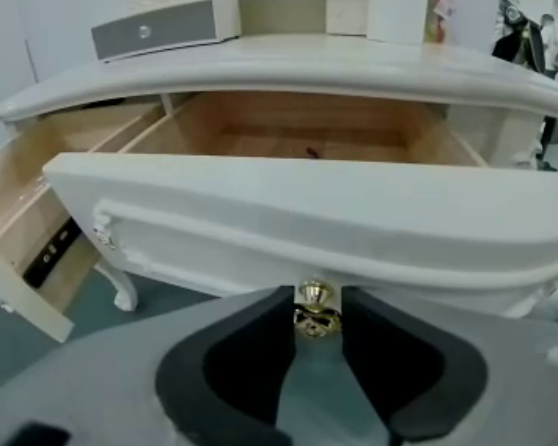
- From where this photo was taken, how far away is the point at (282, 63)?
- about 18.1 cm
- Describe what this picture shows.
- A gripper with black fingers is at the gold knob of an open drawer in a white desk, with another drawer open on the left and a small grey-fronted drawer unit on top.
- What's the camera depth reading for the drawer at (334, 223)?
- about 10.1 cm
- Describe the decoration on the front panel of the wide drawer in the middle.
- Raised, curved molding trim
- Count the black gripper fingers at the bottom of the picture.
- There are two black gripper fingers.
